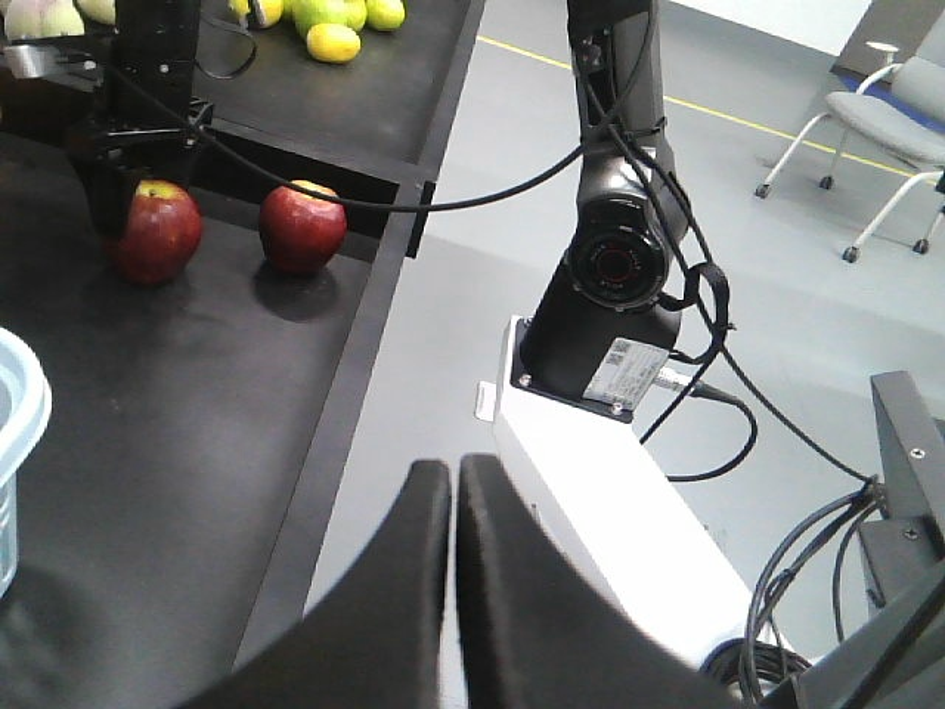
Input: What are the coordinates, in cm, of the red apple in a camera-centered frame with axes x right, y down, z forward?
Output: (-13.7, -8.6, 63.8)
